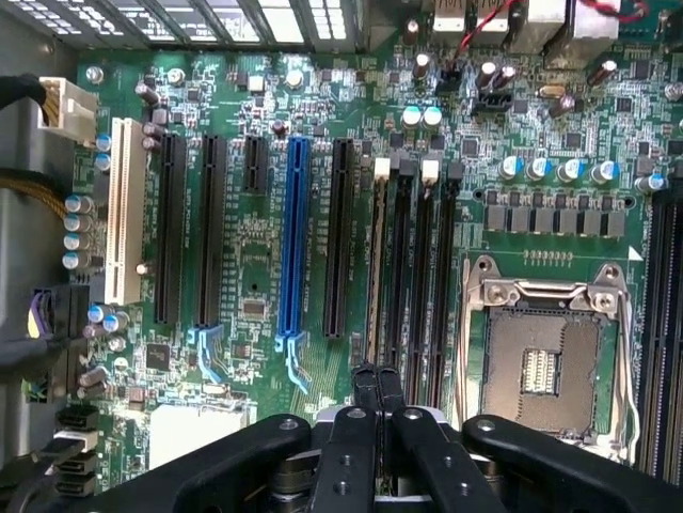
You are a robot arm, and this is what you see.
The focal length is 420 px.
> Locate the motherboard with one point. Write "n/a" for anything that's not in the picture.
(257,278)
> Report the point-to-point distance between point (43,228) and the empty processor socket near (539,364). Don't use digits. Write "n/a" for anything that's not in the picture.
twenty-four centimetres
> Compare point (369,453) with point (210,218): which one is closer to the camera?
point (369,453)
> Range to point (670,342)? Don't use digits.
eighteen centimetres
